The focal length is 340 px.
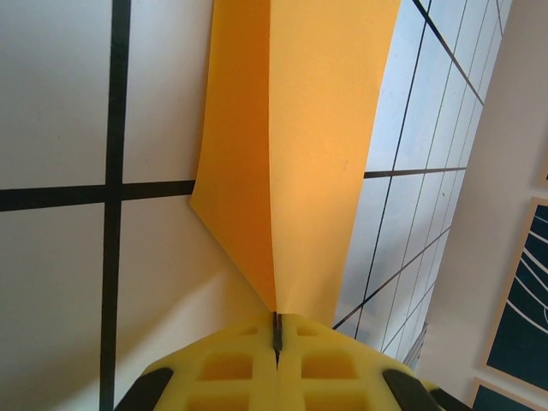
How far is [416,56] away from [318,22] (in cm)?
13.0

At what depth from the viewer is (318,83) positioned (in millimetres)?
124

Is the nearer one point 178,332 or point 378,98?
point 178,332

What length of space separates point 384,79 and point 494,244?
543 millimetres

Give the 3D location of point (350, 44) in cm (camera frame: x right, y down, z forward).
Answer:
(3.2, -6.6, 13.7)

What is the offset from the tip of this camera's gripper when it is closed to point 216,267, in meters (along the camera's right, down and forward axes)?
(-0.020, -0.015, 0.016)

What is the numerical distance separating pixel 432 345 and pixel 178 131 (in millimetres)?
742

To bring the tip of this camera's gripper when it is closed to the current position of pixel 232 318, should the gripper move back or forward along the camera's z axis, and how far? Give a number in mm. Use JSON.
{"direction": "forward", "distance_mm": 31}

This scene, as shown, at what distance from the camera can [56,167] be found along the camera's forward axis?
0.212 feet

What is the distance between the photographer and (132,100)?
7.3 centimetres

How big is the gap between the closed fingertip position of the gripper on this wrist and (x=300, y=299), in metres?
0.064

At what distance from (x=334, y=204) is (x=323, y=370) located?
0.325ft

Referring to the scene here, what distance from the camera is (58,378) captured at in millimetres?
76

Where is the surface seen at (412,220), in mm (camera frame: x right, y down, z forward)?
(134, 12, 323)

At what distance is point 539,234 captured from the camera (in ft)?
1.820

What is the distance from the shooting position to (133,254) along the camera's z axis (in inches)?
3.29

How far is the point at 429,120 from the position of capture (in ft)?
0.922

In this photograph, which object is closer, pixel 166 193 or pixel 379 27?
pixel 166 193

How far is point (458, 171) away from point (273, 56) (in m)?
0.469

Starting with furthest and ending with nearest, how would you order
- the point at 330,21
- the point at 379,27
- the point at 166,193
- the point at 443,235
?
the point at 443,235 > the point at 379,27 > the point at 330,21 > the point at 166,193

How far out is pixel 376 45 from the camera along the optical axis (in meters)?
0.157

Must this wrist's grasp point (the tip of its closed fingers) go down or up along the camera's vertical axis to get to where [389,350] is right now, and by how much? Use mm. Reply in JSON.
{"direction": "down", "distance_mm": 136}

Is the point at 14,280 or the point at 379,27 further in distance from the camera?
the point at 379,27

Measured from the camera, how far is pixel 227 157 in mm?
90

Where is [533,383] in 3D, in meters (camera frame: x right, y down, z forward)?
(0.454, 0.305, 0.584)

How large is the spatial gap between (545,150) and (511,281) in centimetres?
22.6

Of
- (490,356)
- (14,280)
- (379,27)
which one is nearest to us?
(14,280)
